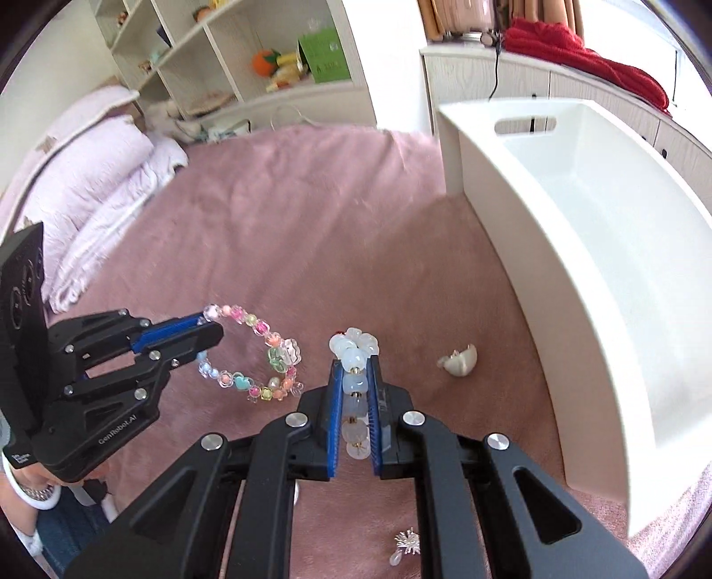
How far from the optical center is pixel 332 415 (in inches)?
3.07

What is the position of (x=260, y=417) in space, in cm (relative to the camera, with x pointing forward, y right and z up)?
(18.9, -7.4, -9.4)

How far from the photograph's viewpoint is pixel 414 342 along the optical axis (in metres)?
0.19

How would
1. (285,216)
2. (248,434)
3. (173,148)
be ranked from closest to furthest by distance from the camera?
(248,434), (285,216), (173,148)

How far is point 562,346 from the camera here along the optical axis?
0.375ft

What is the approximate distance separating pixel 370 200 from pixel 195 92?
96.1 cm

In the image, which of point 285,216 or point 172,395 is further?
point 285,216

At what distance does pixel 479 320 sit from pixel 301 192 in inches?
10.26

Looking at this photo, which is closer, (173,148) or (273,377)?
(273,377)

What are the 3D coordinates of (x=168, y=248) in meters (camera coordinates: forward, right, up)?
(0.369, -0.307, 0.078)

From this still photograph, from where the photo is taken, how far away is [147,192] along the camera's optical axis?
52.9cm

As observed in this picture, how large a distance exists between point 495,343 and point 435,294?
2.36 inches

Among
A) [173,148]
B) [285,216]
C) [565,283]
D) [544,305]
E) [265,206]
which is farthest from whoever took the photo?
[173,148]

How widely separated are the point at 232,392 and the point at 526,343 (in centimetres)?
23.5

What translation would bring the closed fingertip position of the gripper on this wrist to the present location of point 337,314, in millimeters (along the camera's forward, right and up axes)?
(90, -15, 22)

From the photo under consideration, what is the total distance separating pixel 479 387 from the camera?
0.526 feet

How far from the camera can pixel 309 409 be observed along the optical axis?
0.08m

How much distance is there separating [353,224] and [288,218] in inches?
3.48

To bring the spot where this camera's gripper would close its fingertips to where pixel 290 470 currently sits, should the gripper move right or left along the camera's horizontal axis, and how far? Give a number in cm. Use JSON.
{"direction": "left", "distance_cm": 1.8}

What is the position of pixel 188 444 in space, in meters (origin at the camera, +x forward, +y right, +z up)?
(0.188, -0.153, -0.135)

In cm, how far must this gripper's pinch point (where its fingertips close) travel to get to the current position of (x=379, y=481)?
8.5

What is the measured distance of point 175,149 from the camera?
1.821ft

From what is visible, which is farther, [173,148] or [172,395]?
[173,148]

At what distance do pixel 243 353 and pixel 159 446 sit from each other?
0.15 meters

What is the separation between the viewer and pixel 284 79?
0.49 m

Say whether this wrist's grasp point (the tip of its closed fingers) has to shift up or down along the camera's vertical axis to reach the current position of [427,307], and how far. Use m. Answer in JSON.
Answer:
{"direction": "up", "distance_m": 0.027}

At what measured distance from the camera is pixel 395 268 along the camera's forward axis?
228 millimetres
